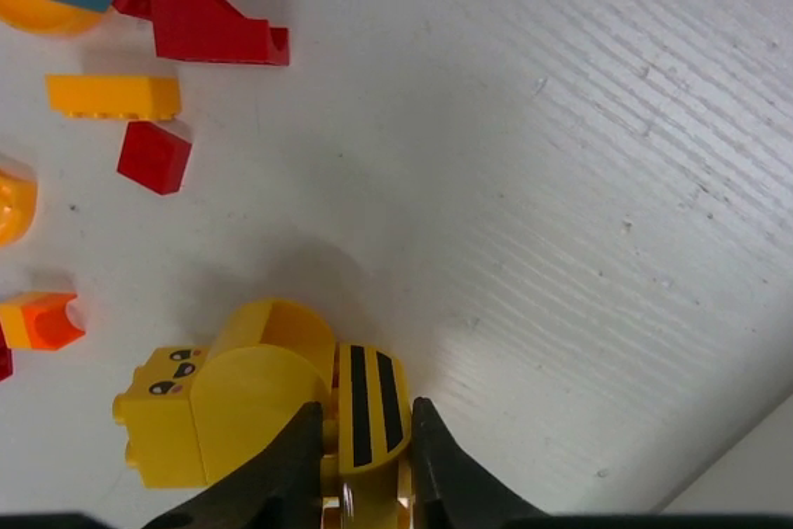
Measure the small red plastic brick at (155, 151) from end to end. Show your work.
Actual size ≈ 1.7 cm
Edges: (140, 184), (166, 131)
Size in the image = √((166 - 140)² + (184 - 131)²) = 59 px
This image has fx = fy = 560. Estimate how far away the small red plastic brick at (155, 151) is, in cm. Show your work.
Distance from the camera = focal length × actual size / size in the image = 560 × 1.7 / 59 = 16.1 cm
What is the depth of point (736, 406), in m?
0.17
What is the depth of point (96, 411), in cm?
21.4
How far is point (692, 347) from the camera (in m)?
0.16
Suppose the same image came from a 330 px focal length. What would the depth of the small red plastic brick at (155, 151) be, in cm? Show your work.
Distance from the camera = focal length × actual size / size in the image = 330 × 1.7 / 59 = 9.5 cm
